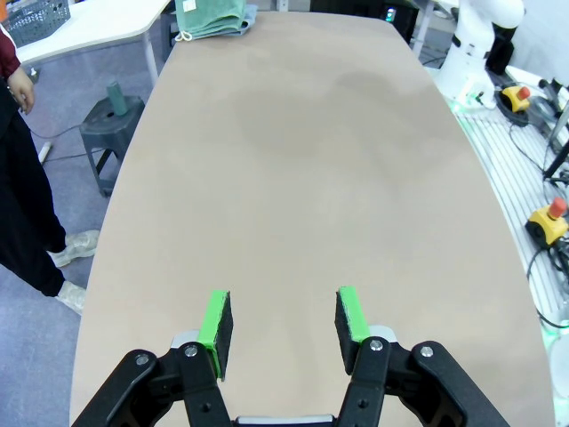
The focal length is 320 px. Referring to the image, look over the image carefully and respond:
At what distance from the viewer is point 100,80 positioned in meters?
2.136

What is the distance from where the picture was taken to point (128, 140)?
1.235m

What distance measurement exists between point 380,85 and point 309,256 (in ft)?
1.381

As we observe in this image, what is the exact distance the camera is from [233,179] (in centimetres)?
44.5

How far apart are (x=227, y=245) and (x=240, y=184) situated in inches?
3.83

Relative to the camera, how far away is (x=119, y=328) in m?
0.320

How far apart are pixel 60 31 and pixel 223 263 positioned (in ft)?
3.782

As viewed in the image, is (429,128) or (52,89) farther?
(52,89)

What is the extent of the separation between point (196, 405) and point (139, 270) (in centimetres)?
32.3

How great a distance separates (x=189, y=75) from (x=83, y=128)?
90.9cm

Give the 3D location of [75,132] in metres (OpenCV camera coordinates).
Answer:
(-1.392, -0.589, 1.797)

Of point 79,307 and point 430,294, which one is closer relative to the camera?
point 430,294

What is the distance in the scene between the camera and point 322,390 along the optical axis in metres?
0.297

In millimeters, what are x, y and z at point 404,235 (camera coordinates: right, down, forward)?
(161, 20, 405)

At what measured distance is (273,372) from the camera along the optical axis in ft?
1.005

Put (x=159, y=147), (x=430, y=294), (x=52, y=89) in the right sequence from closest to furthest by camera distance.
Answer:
(x=430, y=294)
(x=159, y=147)
(x=52, y=89)

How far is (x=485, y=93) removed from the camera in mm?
780

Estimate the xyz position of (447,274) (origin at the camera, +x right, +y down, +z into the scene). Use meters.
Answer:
(0.213, 0.070, 0.374)

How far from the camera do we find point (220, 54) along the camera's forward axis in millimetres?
648

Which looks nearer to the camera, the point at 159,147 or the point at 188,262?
the point at 188,262

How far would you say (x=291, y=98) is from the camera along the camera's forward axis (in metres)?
0.557

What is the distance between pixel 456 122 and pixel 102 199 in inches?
62.89

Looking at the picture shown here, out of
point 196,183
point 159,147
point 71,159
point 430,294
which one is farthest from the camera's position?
point 71,159
